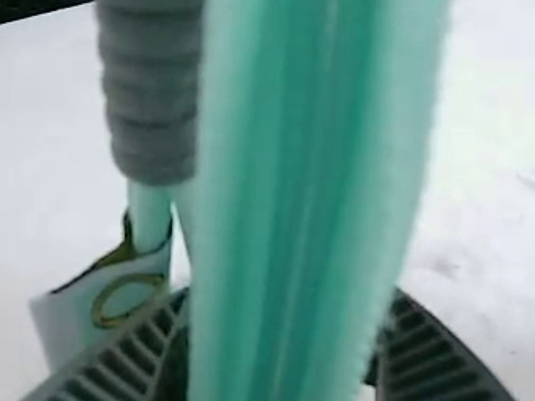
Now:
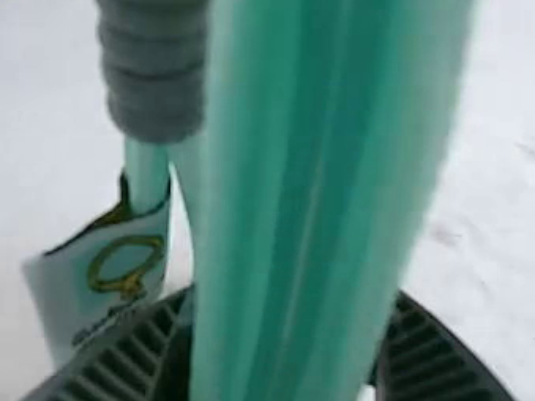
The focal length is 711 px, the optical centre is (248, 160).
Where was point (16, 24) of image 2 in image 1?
[22, 56]
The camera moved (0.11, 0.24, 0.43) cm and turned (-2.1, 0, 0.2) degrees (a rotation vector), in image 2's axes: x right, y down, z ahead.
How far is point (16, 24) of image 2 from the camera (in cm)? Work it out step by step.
Same point in image 1: (22, 56)
Lens distortion: small
With the camera's turn undone = (22, 56) rotated by (2.1, 0, -0.2) degrees = (20, 30)
Shift in y = 30 - 24 = 6 px, too small to triangulate
Depth by eye: about 38.6 cm
